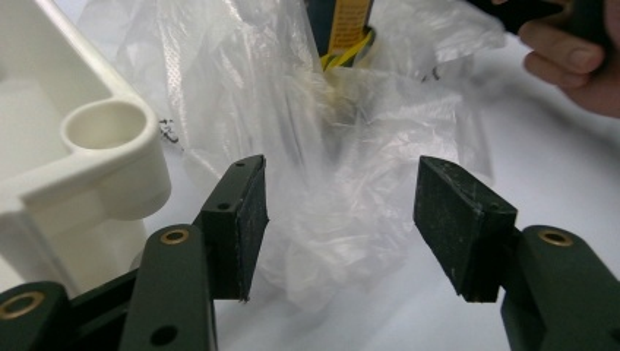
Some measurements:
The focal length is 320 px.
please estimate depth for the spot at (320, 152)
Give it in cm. 16.4 centimetres.
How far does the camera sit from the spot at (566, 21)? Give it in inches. 7.5 inches.
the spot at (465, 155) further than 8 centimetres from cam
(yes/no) Yes.
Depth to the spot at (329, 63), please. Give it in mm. 183 millimetres.
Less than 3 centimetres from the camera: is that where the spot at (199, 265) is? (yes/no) No.
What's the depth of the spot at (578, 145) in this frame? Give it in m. 0.225 metres.
